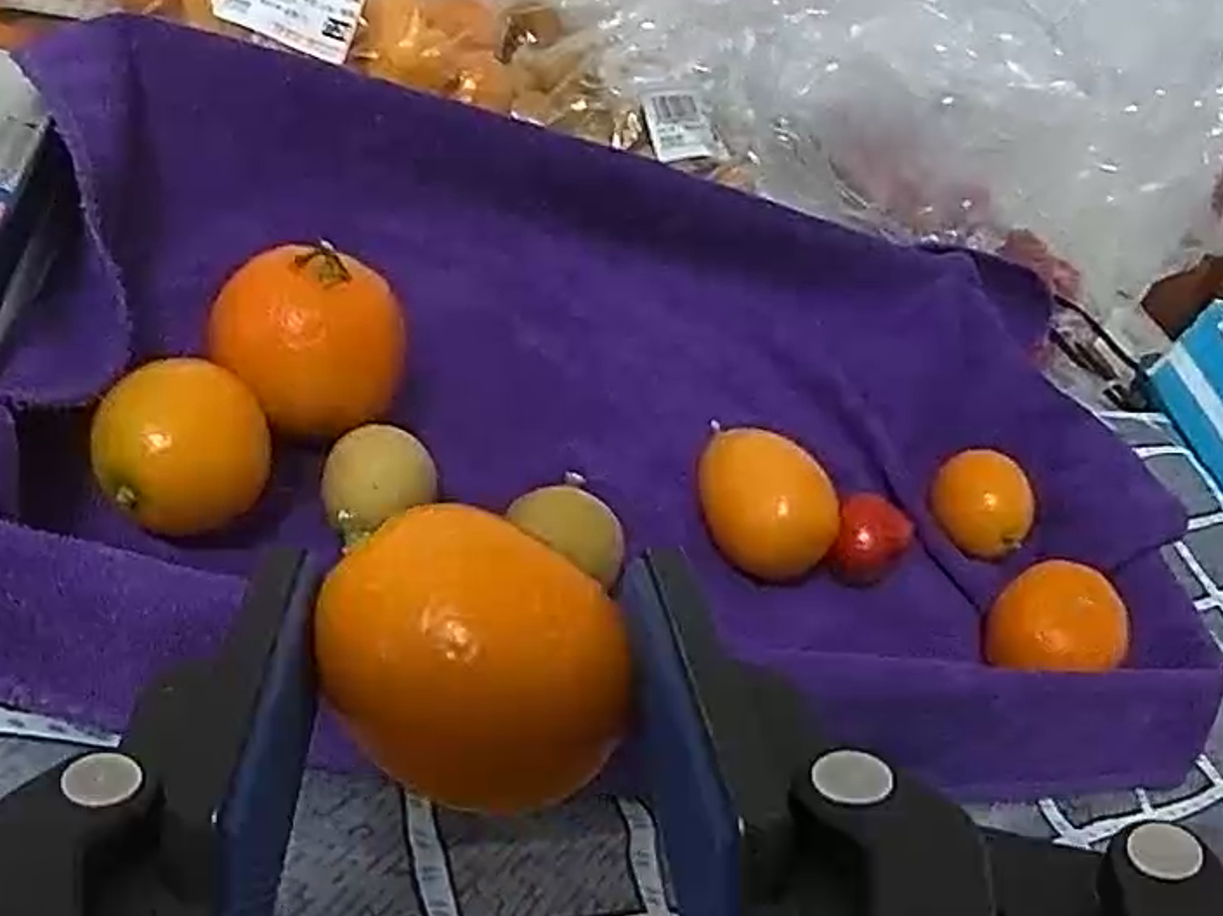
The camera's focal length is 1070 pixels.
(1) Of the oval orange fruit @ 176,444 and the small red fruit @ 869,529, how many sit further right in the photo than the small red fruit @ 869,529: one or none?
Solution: None
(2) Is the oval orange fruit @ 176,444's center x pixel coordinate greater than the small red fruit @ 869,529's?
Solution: No
